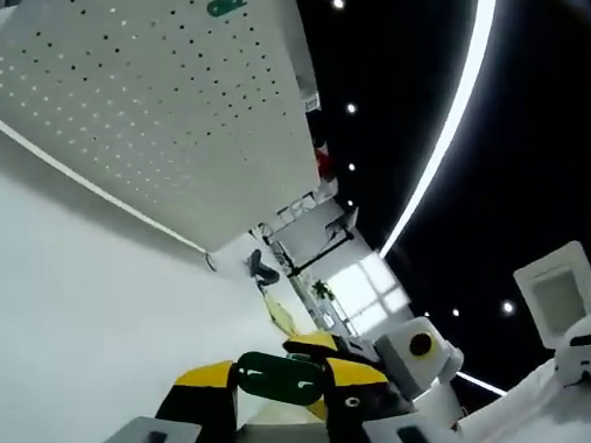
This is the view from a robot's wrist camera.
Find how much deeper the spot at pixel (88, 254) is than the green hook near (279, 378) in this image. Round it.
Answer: roughly 13 centimeters
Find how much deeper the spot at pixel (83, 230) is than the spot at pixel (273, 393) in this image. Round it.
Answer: roughly 14 centimeters
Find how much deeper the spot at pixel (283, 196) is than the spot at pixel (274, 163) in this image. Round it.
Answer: roughly 12 centimeters
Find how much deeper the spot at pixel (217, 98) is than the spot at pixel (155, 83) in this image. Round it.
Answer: roughly 8 centimeters
